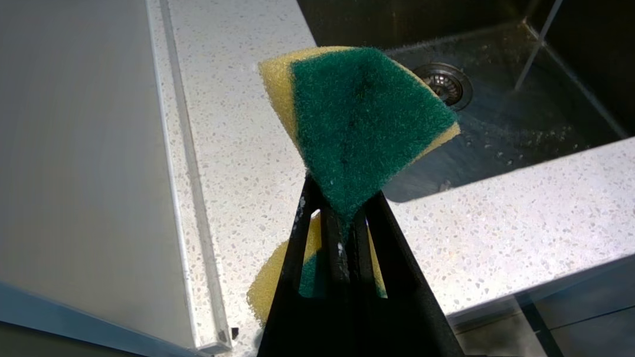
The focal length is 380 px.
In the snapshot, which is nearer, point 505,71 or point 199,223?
point 199,223

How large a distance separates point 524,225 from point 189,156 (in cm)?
30.6

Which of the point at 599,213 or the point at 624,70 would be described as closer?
the point at 599,213

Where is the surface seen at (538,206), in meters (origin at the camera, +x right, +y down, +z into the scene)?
(0.190, 0.024, 0.334)

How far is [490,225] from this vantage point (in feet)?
1.067

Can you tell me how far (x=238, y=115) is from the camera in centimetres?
40.0

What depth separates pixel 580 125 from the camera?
0.656 m

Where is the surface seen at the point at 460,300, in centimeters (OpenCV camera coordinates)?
(10.9, 9.4, 29.3)

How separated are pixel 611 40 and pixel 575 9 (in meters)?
0.092

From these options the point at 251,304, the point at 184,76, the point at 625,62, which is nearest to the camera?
the point at 251,304

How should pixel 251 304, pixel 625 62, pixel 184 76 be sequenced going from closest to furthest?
pixel 251 304, pixel 184 76, pixel 625 62

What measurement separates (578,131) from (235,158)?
587 mm

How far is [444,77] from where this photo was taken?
723 mm

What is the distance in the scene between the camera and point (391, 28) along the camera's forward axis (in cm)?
70.8

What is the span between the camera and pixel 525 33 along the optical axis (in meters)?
0.771

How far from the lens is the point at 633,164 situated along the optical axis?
1.165 feet

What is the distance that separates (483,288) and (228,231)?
21.3 centimetres

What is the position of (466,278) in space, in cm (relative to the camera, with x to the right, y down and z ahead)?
(11.7, 7.9, 30.2)

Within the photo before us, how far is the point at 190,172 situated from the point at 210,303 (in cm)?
12.7

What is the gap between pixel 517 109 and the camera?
0.686m

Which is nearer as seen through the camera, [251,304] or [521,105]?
[251,304]

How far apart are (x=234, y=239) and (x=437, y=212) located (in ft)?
0.577

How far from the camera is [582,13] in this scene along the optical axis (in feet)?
2.251
